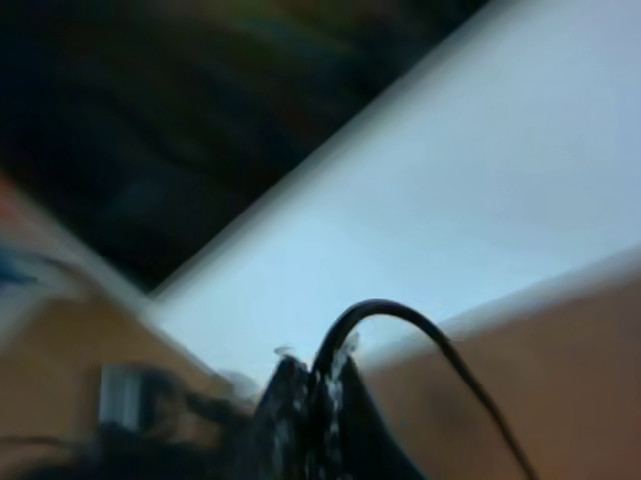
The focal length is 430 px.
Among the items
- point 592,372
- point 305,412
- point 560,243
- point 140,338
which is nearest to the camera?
point 305,412

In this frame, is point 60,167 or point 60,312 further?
point 60,167

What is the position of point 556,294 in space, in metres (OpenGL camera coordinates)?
(0.359, -0.082, -0.665)

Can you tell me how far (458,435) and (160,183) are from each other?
84.5 cm

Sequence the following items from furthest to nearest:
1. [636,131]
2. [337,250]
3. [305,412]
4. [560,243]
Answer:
[337,250], [560,243], [636,131], [305,412]

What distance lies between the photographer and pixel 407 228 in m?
0.68

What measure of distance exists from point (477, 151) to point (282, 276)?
0.43 meters

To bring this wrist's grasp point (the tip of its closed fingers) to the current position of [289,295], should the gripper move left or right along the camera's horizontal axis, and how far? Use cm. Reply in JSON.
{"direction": "left", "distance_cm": 6.1}

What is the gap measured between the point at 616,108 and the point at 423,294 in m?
0.39

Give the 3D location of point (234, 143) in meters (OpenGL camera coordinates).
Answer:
(-0.209, 0.235, -1.045)

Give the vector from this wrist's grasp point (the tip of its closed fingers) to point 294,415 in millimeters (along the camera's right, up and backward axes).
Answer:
(-2, 7, 28)

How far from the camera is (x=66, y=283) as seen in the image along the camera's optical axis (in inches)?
39.90

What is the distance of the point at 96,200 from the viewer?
1065 mm

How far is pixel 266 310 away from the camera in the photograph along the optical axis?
92.1 cm

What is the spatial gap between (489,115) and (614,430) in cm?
38.7

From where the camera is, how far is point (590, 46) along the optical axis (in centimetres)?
47.2

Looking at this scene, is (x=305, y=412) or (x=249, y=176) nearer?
(x=305, y=412)

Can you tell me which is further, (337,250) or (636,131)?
(337,250)

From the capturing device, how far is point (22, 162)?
3.514ft

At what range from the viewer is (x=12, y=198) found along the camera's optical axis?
41.14 inches

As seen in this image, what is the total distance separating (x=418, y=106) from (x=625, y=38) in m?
0.23

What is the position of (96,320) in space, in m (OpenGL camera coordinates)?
(-0.530, -0.191, -1.010)

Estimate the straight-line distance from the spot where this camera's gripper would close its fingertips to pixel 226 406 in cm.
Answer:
38.4

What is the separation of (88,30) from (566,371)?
1209mm

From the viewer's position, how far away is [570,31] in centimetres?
47.1

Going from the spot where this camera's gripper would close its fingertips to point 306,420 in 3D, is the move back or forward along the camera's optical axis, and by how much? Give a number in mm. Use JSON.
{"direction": "back", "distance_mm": 29}

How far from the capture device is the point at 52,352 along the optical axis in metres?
0.92
